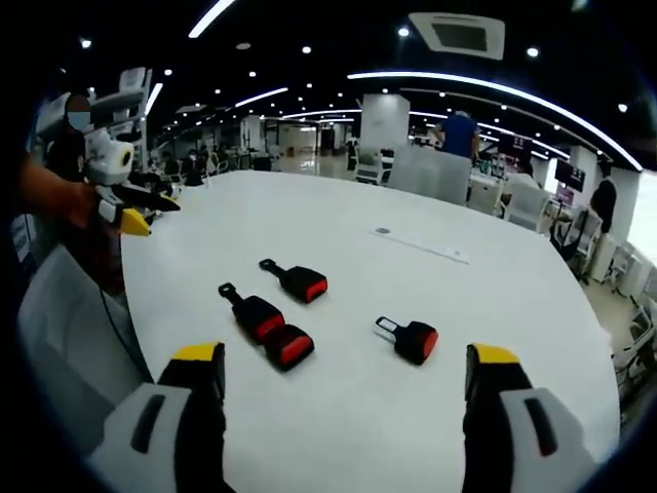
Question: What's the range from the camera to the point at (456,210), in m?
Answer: 0.865 meters

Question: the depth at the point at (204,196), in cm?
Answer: 91.4 centimeters

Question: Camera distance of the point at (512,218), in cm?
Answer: 175.9 centimeters

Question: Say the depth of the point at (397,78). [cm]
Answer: 364.6 centimeters

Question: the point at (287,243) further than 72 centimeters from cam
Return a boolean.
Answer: false

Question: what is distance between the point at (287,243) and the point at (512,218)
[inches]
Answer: 94.8 inches

